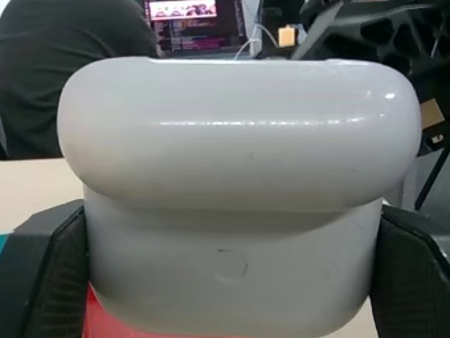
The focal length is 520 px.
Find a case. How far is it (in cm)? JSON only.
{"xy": [238, 196], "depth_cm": 8.1}
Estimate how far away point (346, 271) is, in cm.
8.9
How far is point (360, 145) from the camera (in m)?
0.077
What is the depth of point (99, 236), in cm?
9.1
